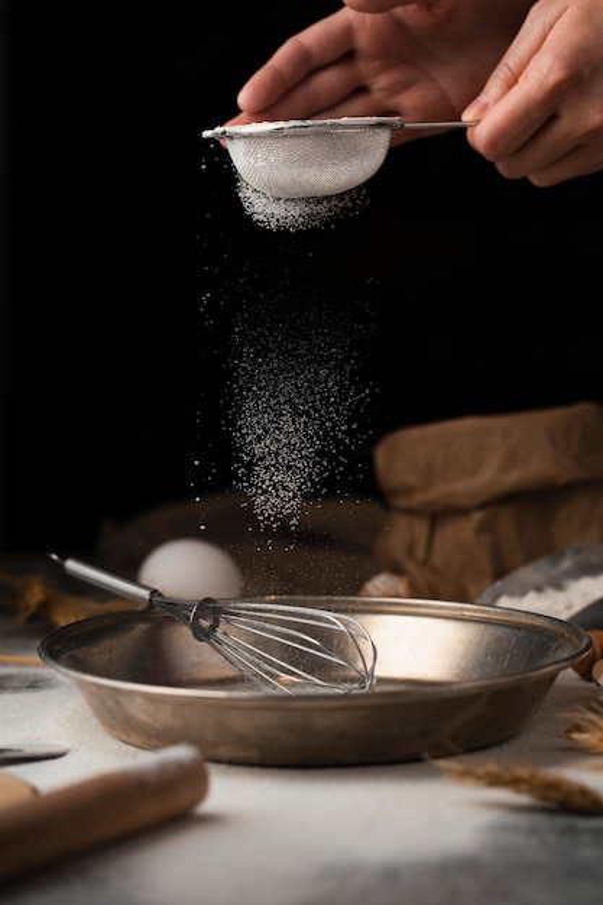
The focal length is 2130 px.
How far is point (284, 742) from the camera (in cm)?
84.2
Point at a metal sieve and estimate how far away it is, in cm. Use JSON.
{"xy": [311, 153], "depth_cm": 102.2}
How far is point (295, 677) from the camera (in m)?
1.005
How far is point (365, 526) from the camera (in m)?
1.417
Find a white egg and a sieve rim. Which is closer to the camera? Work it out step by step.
White egg: at (191, 570), depth ~ 120.9 cm
Sieve rim: at (304, 126), depth ~ 99.8 cm
Depths: 99.8 < 120.9
Closer to the camera: sieve rim
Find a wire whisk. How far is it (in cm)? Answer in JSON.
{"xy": [261, 635], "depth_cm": 99.8}
